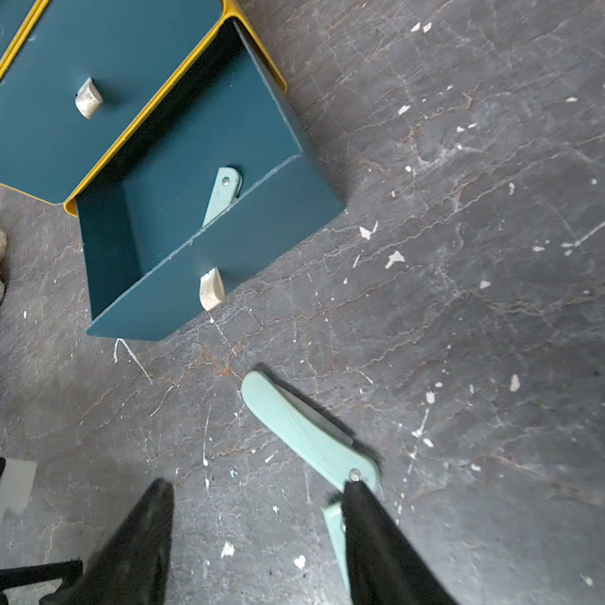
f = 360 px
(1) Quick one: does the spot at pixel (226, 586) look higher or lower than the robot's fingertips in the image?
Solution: Lower.
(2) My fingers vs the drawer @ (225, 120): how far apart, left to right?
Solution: 3.4 cm left.
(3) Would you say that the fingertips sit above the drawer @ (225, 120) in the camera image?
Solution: No.
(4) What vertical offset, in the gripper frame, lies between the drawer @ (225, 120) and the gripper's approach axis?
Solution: 7.1 cm up.
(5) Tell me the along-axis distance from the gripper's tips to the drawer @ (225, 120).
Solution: ~27.1 cm.
